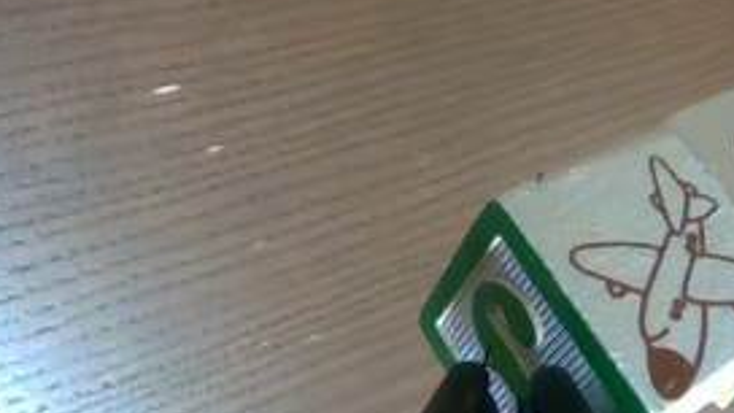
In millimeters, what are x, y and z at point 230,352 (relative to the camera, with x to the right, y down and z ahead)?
(-31, 34, 223)

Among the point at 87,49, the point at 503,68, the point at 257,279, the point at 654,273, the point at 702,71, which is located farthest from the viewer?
the point at 702,71

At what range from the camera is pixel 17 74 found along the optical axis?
0.180 metres

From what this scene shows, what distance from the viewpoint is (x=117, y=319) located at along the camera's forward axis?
0.205 metres

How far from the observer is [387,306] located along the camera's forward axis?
0.805 feet

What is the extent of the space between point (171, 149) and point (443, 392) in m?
0.128

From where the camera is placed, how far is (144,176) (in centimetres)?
19.9

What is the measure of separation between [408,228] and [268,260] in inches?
1.62

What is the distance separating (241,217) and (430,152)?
2.17 inches

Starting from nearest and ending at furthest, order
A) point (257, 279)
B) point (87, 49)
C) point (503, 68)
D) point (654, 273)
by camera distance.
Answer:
point (654, 273)
point (87, 49)
point (257, 279)
point (503, 68)

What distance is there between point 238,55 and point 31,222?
0.178 feet

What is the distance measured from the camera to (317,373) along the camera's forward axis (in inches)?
9.38

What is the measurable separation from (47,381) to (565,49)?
0.160 meters

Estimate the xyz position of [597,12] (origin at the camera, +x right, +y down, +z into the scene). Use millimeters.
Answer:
(71, -60, 260)

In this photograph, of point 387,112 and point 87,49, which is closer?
point 87,49

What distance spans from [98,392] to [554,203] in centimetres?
14.0

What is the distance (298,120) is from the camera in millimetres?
215

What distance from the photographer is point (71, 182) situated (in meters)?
0.191

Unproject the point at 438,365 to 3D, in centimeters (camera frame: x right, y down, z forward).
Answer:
(2.2, 4.6, 26.1)

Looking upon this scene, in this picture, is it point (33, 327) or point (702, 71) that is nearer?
point (33, 327)

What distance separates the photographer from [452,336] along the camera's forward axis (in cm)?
10.7

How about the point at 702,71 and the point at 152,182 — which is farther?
the point at 702,71

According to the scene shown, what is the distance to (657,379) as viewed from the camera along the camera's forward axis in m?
0.086
